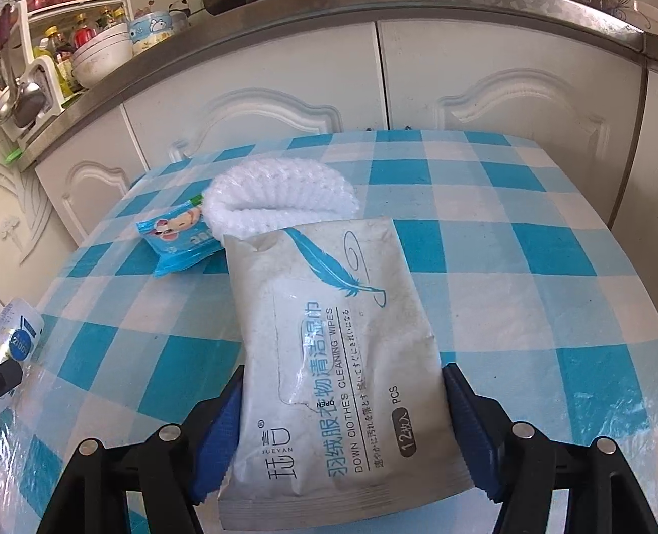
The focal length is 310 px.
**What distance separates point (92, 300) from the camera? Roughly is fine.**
Around 22 centimetres.

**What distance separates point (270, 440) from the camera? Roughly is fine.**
Around 9 centimetres.

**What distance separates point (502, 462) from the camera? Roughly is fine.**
Around 6 centimetres.

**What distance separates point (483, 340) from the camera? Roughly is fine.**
Around 14 centimetres.

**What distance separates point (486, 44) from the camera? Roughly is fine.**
Around 27 centimetres.

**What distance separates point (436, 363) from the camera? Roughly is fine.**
Around 11 centimetres.

